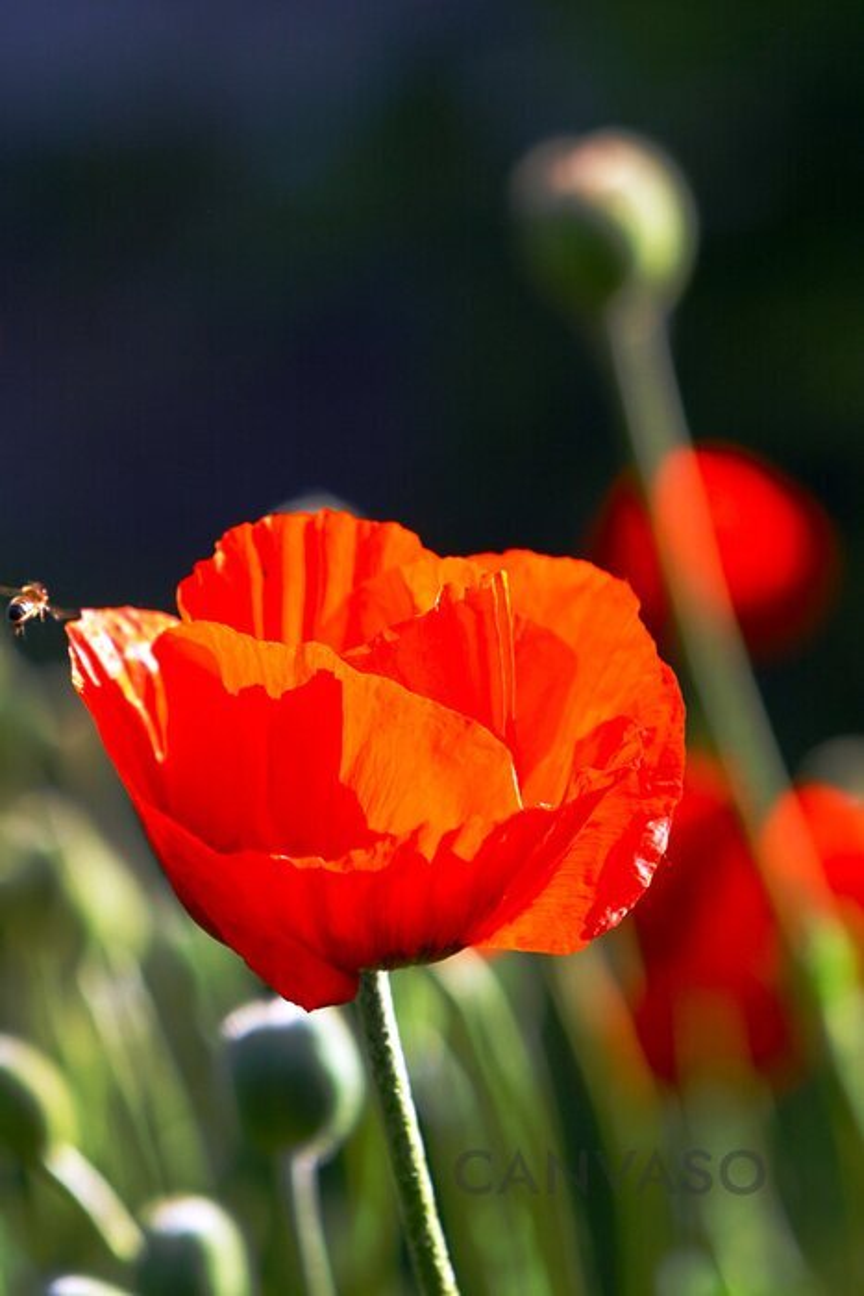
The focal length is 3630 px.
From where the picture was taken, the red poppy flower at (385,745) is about 449 millimeters away.
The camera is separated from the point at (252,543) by 479 millimeters.
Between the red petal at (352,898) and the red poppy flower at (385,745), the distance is 19 millimeters.
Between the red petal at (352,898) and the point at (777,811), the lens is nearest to the red petal at (352,898).
